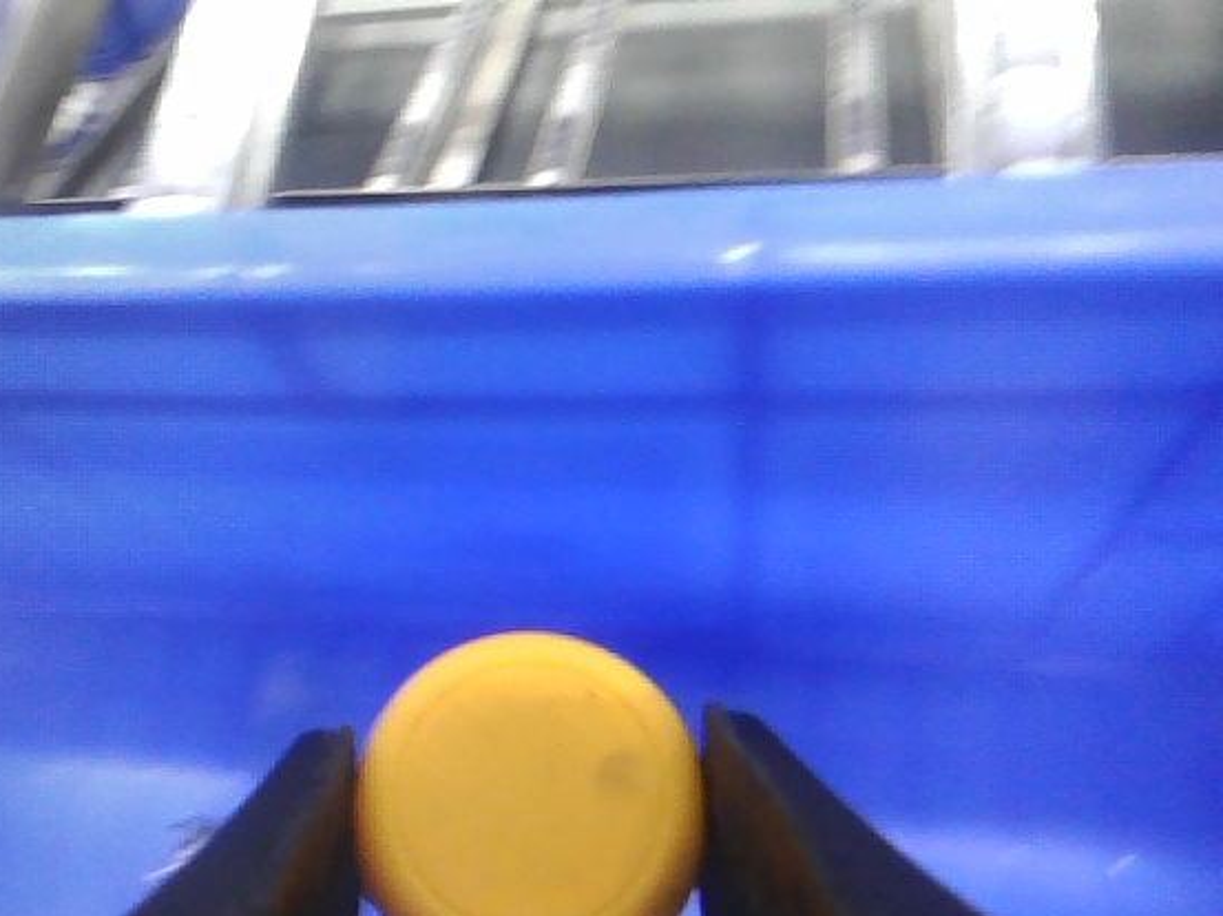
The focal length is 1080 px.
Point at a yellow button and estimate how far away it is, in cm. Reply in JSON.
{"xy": [531, 779], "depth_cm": 10.6}
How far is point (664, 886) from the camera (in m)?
0.100
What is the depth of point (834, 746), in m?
0.250
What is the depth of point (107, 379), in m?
0.169
